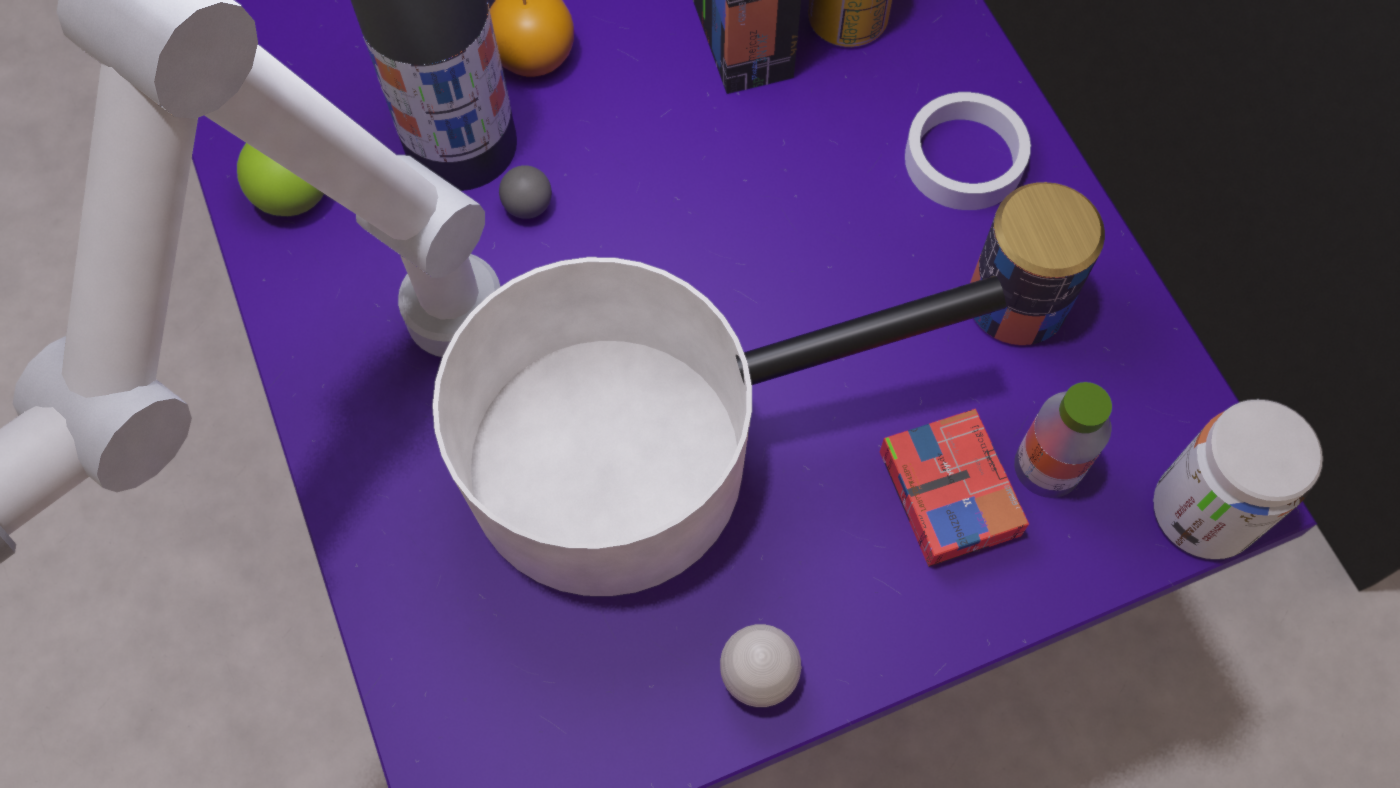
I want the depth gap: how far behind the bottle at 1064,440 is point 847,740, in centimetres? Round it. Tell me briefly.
Just about 60 cm.
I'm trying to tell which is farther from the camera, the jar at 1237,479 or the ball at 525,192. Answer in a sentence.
My answer is the ball.
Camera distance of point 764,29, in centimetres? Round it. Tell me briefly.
Around 102 cm.
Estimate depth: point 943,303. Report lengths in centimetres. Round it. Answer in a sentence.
It's roughly 85 cm from the lens.
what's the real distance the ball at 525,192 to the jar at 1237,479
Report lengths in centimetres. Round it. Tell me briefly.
Approximately 53 cm.
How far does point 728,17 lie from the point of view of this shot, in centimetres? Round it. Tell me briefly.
Roughly 100 cm.
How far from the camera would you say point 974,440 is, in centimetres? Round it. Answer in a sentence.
I'd estimate 93 cm.
